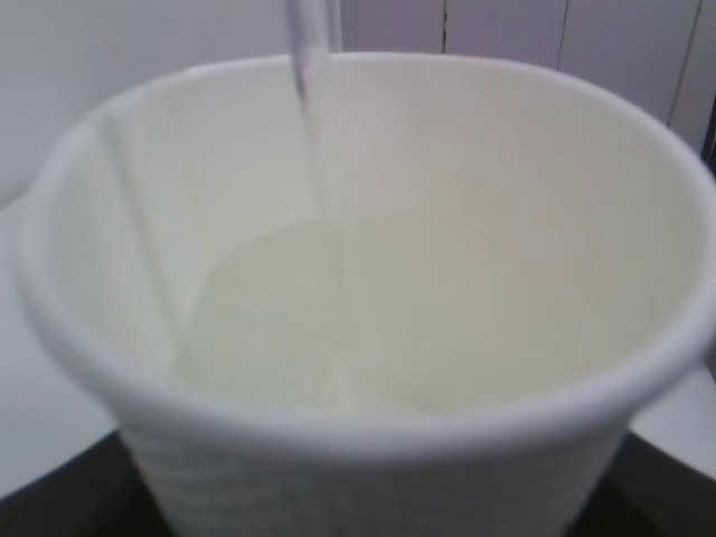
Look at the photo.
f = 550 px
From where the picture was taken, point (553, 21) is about 2.037 metres away.
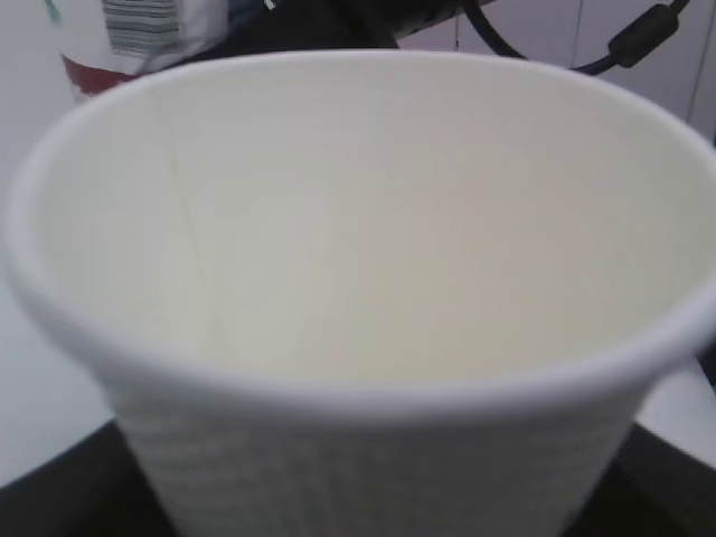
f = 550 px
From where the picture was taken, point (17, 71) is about 0.593 metres away.
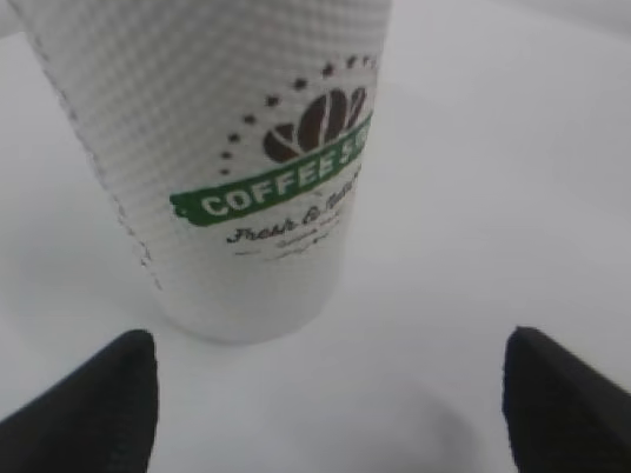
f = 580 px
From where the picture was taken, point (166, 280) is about 0.144 metres away.
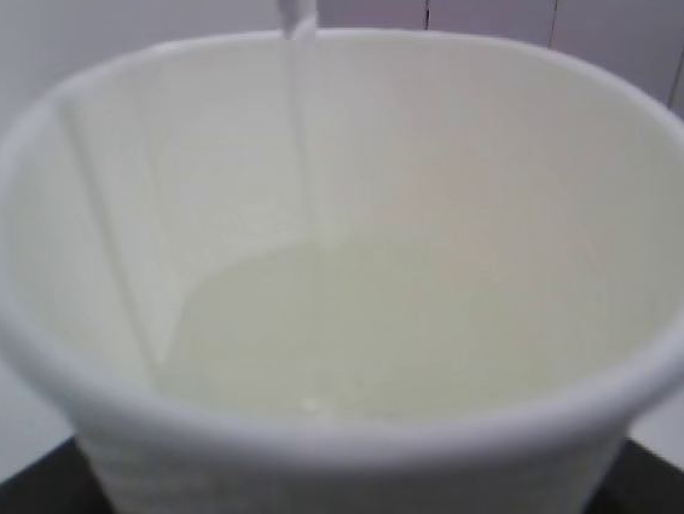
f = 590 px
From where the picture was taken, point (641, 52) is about 2.171 metres away.
